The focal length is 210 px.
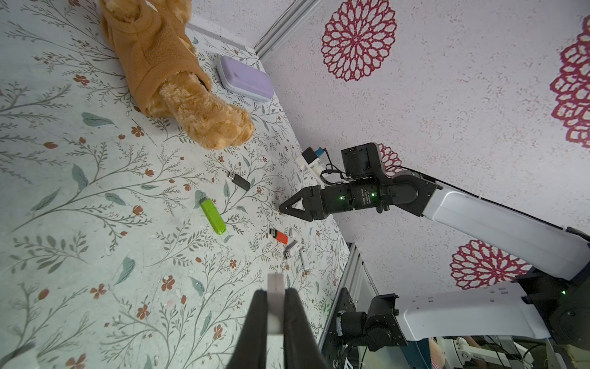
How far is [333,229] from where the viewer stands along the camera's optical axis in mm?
698

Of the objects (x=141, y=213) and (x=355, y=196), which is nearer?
(x=141, y=213)

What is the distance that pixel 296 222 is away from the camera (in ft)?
1.77

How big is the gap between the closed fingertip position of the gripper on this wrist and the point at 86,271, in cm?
23.6

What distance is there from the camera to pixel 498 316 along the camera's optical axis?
1.087ft

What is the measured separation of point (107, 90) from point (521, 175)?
3.002 ft

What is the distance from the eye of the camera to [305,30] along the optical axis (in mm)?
689

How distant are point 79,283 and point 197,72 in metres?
0.27

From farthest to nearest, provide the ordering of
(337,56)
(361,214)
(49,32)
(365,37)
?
(361,214)
(337,56)
(365,37)
(49,32)

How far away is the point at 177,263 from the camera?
11.14 inches

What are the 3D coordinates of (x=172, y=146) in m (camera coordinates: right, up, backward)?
(-0.178, 0.056, -0.343)

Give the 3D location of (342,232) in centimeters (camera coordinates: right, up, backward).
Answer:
(24.2, -18.3, -81.3)

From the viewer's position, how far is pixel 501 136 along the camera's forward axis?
536 mm

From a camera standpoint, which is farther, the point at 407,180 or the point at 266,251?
the point at 266,251

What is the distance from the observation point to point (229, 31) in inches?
22.98

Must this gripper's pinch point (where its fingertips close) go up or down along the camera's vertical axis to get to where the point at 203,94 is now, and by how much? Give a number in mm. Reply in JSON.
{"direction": "up", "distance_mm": 162}

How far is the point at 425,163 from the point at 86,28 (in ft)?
2.66

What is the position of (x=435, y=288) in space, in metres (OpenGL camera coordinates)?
(0.530, -0.339, -0.704)

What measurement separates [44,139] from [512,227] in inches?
24.27

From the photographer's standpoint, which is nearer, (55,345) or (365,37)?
(55,345)

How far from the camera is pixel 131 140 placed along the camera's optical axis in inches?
11.64

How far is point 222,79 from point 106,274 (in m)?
0.42

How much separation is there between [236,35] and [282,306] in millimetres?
708

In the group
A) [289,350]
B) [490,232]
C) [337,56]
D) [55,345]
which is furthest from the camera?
[337,56]

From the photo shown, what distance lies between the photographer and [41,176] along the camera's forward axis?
0.21m

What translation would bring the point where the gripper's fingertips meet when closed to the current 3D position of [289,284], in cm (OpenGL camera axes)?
(1.9, -15.1, -34.0)

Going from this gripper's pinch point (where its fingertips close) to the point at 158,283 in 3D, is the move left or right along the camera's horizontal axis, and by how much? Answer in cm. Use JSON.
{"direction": "left", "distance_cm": 15.2}
